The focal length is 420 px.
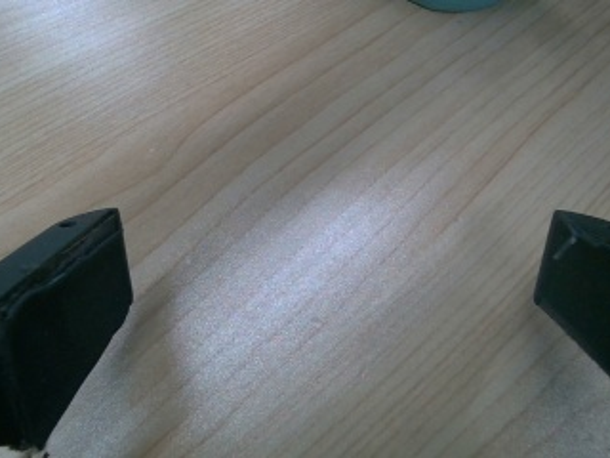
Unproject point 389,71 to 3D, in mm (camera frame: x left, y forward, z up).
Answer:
(-29, 142, 54)

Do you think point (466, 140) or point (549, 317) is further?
point (466, 140)

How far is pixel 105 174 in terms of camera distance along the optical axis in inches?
4.81

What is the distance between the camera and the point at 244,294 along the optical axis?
0.107m

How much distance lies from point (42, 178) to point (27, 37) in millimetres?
64

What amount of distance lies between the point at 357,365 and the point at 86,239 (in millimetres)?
66

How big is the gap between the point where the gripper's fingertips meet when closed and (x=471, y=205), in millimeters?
40

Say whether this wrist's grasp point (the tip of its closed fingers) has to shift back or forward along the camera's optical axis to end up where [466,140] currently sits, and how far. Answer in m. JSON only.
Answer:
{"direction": "forward", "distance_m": 0.018}

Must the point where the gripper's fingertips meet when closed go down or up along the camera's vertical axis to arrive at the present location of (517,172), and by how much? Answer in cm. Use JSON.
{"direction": "up", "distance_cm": 1.9}

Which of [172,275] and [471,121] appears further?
[471,121]

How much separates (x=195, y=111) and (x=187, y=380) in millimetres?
82

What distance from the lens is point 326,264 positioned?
11.1 cm

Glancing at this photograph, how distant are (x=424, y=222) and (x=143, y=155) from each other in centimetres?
8.5

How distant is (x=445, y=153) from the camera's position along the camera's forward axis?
12.7 cm

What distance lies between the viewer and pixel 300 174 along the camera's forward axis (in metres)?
0.123

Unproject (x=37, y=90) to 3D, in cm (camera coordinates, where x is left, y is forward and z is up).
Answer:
(8.9, 13.6, 4.6)

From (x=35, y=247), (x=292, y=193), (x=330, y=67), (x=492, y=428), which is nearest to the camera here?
(x=35, y=247)

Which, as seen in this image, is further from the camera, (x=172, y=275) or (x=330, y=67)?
(x=330, y=67)

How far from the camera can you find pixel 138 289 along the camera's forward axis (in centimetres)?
10.7

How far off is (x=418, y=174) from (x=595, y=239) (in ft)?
0.189

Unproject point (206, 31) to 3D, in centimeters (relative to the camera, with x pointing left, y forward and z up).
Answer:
(3.6, 15.0, 7.2)

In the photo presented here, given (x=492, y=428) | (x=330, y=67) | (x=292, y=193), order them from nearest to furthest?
(x=492, y=428), (x=292, y=193), (x=330, y=67)

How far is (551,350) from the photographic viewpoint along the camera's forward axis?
0.333 feet

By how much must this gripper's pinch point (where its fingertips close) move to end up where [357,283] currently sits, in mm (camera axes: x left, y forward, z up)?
(-3, -3, -12)

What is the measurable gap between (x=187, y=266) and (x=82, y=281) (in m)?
0.044

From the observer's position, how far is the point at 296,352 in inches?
3.96

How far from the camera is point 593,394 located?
9.7 centimetres
